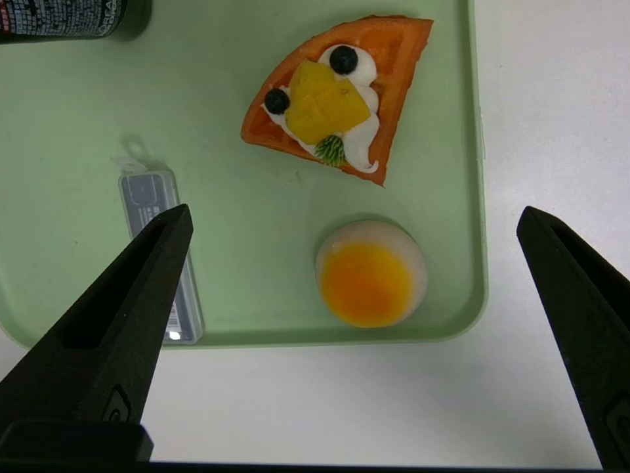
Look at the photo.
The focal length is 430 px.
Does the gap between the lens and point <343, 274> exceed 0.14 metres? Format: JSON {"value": true}
